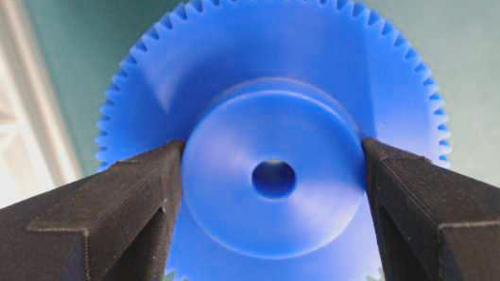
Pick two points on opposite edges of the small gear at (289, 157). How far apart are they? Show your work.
Actual size: about 9.4 cm
Edge pixels: (190, 1), (366, 278)
Size in pixels = sqrt((366 - 190)^2 + (278 - 1)^2) = 328 px
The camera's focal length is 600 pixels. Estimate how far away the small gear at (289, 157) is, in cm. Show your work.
Depth = focal length * actual size / size in pixels = 600 * 9.4 / 328 = 17.2 cm
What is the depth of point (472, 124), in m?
0.25
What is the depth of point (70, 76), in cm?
24.2
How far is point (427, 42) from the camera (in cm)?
23.8
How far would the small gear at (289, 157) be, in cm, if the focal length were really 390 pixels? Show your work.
Depth = focal length * actual size / size in pixels = 390 * 9.4 / 328 = 11.2 cm
